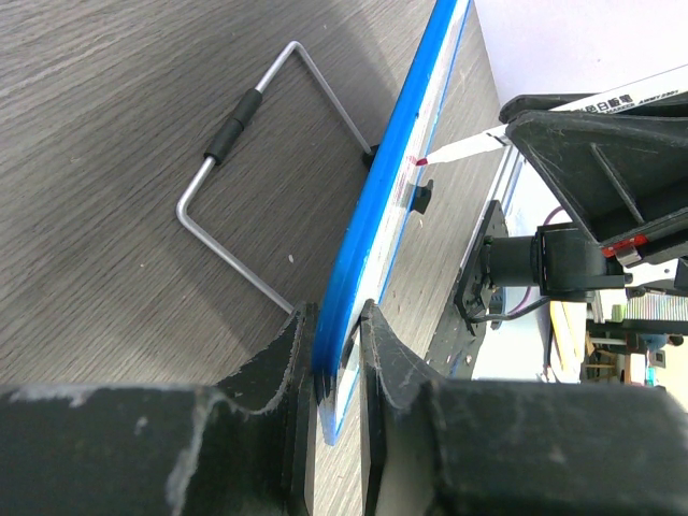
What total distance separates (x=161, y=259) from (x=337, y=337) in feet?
0.416

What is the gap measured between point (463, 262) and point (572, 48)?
364 millimetres

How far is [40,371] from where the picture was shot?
0.155m

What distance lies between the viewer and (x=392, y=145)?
3.93 inches

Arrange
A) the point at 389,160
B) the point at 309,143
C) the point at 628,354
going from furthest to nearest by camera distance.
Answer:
the point at 628,354, the point at 309,143, the point at 389,160

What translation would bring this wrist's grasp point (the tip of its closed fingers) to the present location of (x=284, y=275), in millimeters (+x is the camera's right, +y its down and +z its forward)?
(-34, -9, 109)

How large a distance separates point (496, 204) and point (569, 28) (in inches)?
10.52

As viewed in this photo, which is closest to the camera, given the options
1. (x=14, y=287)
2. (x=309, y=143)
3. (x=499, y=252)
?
(x=14, y=287)

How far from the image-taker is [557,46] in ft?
1.951

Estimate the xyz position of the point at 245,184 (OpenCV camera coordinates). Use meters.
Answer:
(-0.056, -0.043, 0.237)

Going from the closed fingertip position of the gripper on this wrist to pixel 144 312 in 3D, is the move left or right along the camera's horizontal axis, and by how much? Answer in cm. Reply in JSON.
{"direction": "left", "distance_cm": 8.6}

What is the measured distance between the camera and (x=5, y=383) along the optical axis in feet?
0.483

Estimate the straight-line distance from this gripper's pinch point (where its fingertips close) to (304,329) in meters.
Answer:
0.037

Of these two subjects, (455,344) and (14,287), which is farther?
(455,344)

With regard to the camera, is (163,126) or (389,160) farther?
(163,126)

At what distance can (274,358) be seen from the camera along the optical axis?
93 millimetres

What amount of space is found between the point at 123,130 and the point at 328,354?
0.147 m

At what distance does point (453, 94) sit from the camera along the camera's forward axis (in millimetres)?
489

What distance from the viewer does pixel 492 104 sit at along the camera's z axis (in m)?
0.610

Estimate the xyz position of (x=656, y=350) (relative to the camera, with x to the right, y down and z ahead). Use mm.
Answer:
(1903, 554, 2551)

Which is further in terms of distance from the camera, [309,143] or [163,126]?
[309,143]

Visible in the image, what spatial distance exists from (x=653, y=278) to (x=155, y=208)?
0.455m

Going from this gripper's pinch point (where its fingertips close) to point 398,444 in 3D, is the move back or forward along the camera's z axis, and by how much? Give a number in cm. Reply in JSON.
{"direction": "back", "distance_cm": 10.0}

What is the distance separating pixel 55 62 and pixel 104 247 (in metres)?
0.074

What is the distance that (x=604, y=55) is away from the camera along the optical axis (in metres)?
0.578

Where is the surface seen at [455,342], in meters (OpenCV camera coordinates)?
(0.121, 0.090, 0.463)

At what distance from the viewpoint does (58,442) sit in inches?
1.23
